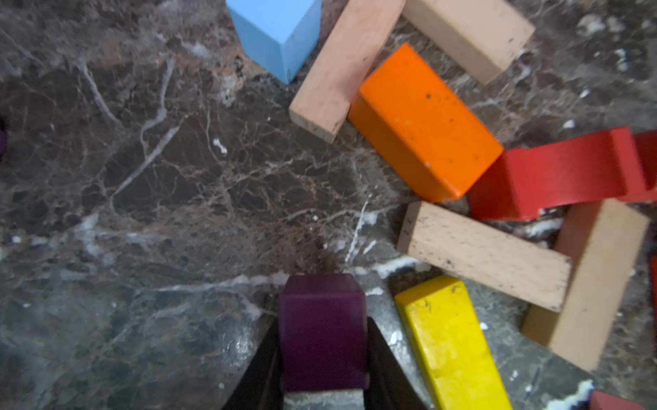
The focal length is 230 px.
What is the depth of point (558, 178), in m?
0.11
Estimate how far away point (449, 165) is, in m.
0.09
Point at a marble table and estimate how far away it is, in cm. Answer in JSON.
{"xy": [160, 213], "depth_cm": 11.3}
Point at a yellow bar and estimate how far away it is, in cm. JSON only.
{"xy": [452, 347], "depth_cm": 10.0}
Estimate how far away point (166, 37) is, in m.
0.12
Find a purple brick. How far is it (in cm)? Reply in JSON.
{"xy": [322, 319], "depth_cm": 7.7}
